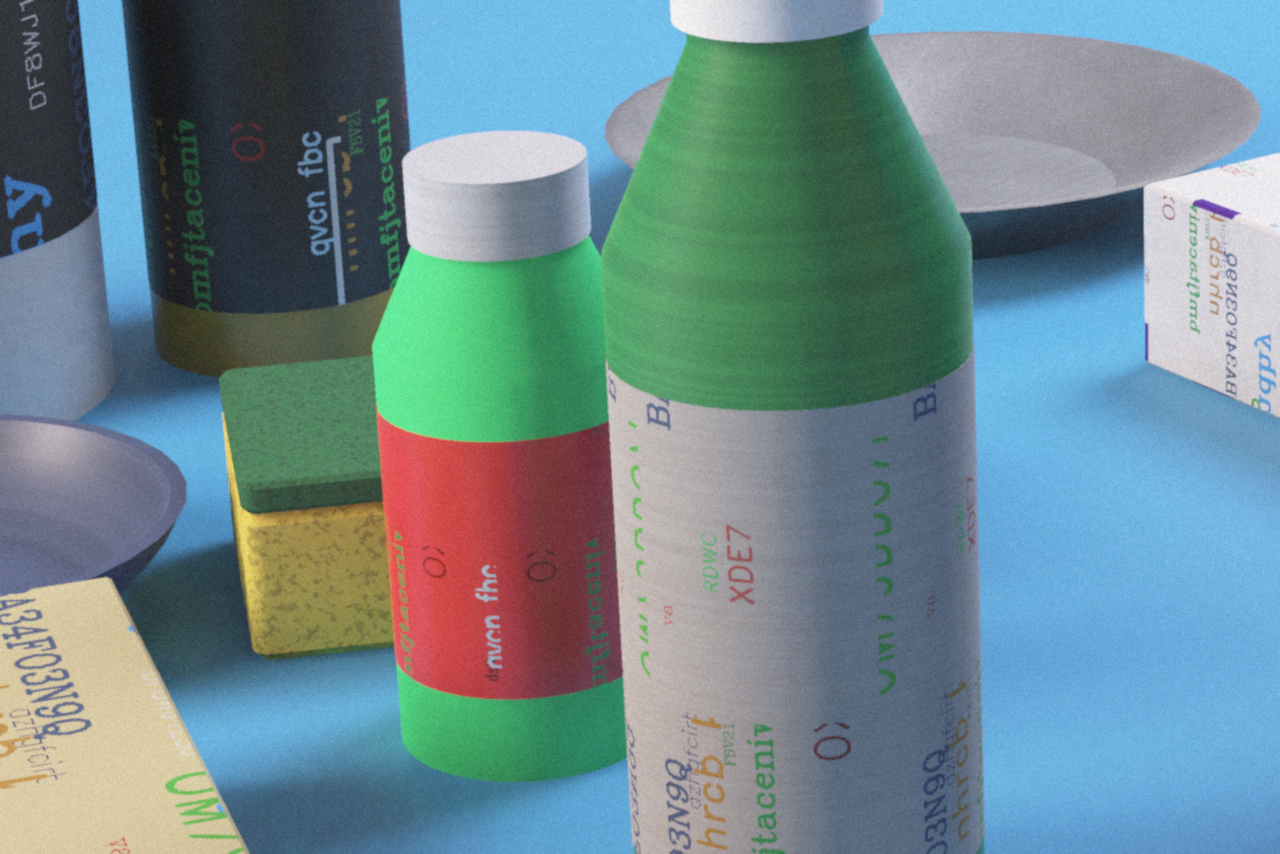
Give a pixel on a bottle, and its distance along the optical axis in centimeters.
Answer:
(501, 465), 65.5 centimeters

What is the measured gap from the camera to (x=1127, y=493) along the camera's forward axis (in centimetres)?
78.4

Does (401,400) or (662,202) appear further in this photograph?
(401,400)

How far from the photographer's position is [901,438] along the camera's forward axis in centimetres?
57.3

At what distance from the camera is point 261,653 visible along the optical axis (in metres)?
0.726

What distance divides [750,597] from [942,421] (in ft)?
0.122

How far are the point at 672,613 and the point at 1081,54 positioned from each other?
456mm

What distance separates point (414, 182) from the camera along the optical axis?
0.654 m

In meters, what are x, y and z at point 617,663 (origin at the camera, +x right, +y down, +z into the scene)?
(-0.004, 0.039, 0.675)

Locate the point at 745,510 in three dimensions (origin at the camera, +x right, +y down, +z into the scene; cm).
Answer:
(1.5, 1.2, 57.3)

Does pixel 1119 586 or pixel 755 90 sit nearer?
pixel 755 90

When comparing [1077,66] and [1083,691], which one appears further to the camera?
[1077,66]

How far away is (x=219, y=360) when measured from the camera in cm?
87.1

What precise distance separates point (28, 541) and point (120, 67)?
0.368 metres

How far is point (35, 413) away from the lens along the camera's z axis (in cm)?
84.2

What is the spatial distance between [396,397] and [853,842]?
11.9cm

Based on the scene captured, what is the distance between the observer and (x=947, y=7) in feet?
3.730

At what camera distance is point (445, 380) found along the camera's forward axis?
652 mm
